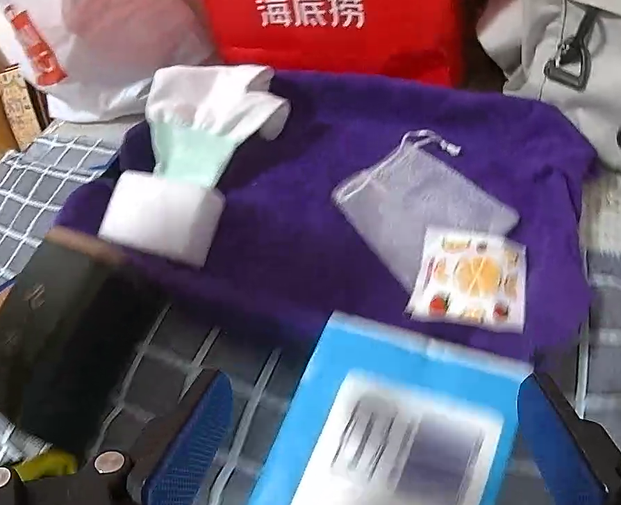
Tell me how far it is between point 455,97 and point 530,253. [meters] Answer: It's about 0.139 m.
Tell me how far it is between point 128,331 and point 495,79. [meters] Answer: It's about 0.368 m.
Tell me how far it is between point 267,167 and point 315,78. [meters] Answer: It's about 0.088 m.
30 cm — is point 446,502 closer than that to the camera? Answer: Yes.
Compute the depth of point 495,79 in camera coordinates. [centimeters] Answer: 35.0 cm or so.
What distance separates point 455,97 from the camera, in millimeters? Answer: Roughly 294 mm from the viewpoint.
